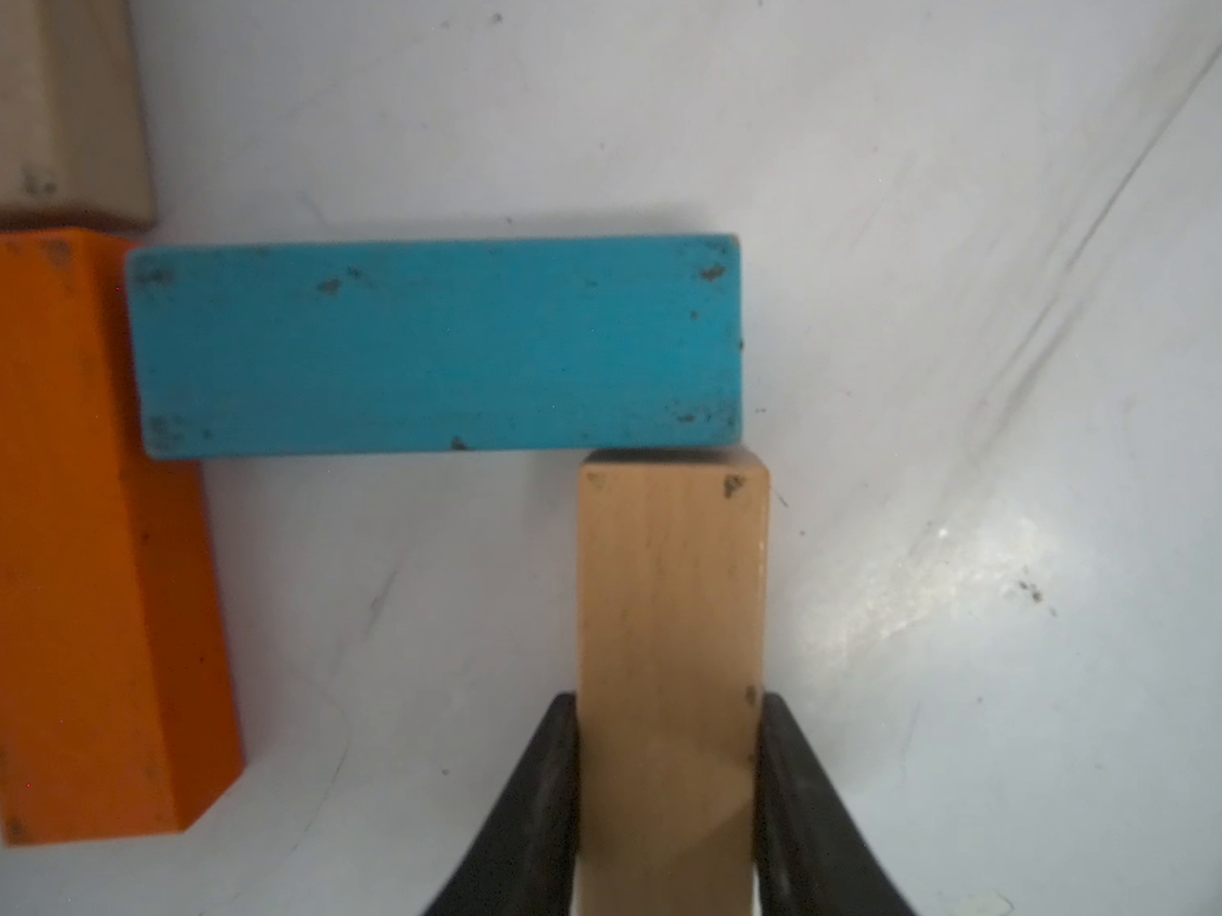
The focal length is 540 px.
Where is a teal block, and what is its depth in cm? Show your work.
Position in the image: (439, 344)
Edges: (134, 354), (742, 340)
Apparent span = sqrt((742 - 134)^2 + (354 - 340)^2) = 608 px
Real span ≈ 8.8 cm
Distance = focal length * real span / apparent span = 540 * 8.8 / 608 = 7.8 cm
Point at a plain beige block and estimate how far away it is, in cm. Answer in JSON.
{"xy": [672, 620], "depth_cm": 7.7}
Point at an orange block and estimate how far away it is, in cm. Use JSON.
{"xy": [71, 537], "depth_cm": 8.1}
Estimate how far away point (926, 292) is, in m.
0.091
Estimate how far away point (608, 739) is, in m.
0.080
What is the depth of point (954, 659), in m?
0.099
